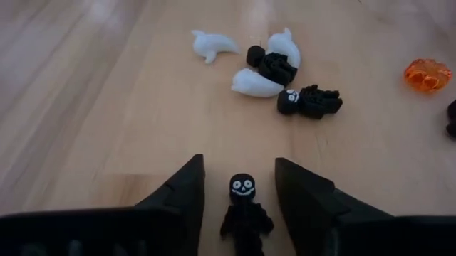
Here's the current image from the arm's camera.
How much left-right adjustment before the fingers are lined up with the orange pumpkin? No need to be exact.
100 mm to the right

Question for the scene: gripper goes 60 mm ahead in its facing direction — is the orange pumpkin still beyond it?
nope

